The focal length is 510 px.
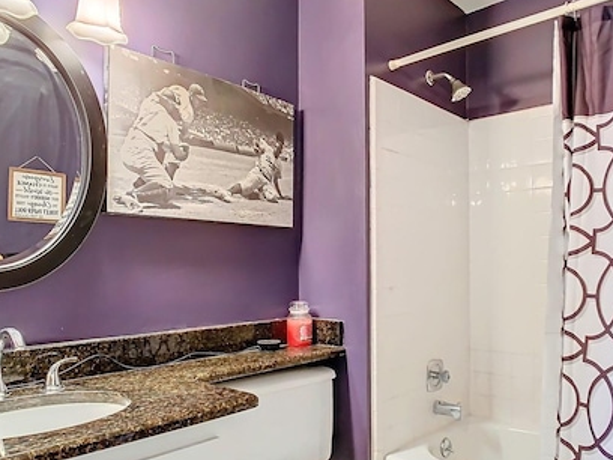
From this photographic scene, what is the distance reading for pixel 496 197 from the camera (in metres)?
2.49

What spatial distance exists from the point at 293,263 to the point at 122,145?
848 mm

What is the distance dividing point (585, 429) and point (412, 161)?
1.28 m

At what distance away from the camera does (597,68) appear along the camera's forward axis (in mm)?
1542

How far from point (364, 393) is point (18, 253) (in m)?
1.25

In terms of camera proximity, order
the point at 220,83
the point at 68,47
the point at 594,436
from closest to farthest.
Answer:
the point at 594,436, the point at 68,47, the point at 220,83

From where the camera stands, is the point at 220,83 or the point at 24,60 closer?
the point at 24,60

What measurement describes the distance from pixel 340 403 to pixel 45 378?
1057mm

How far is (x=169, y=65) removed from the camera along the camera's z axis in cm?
186

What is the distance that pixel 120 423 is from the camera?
43.4 inches

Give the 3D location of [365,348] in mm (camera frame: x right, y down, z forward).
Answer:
(238, 468, 1980)

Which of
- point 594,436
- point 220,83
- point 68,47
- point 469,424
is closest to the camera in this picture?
point 594,436

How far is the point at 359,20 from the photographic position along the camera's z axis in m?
2.13

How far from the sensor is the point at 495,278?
2.46 metres

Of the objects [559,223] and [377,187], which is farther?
[377,187]

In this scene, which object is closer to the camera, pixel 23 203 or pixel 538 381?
pixel 23 203

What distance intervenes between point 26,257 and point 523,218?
79.3 inches

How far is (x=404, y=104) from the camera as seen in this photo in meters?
2.23

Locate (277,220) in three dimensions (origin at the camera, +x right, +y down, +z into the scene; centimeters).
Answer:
(-11, -3, 212)

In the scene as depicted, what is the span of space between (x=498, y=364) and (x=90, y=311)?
1.82 meters

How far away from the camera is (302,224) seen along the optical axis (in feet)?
7.43

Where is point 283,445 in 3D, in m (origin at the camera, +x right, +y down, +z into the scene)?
(-0.08, 0.75, 1.75)

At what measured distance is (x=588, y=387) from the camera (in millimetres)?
1424
